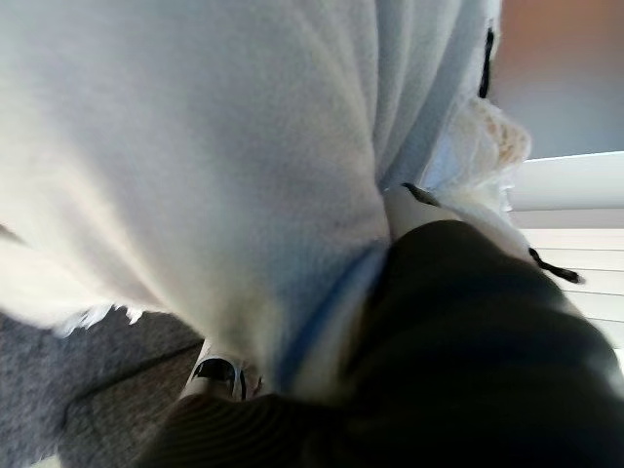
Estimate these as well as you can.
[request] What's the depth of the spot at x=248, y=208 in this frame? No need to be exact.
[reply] approximately 6 cm
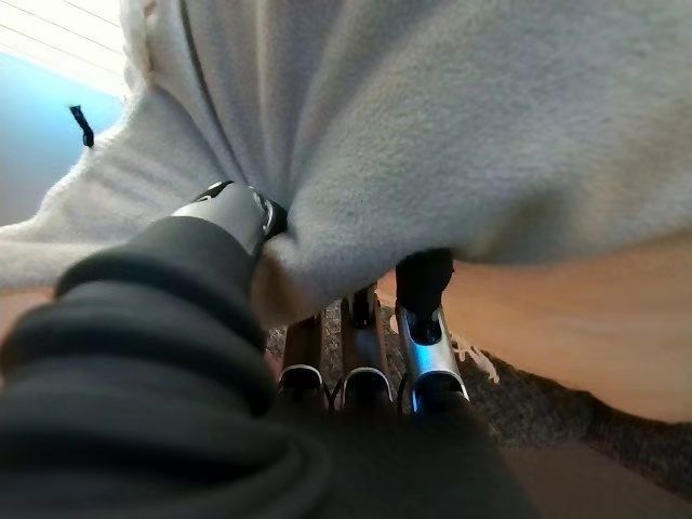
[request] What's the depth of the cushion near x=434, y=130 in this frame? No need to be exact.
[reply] approximately 7 cm
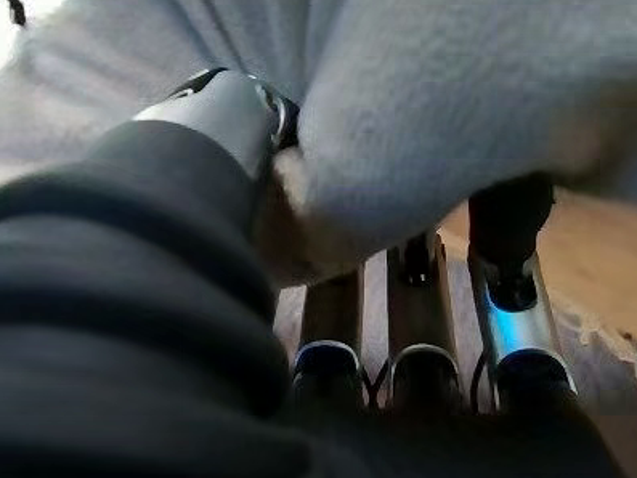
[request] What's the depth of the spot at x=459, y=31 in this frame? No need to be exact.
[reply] approximately 7 cm
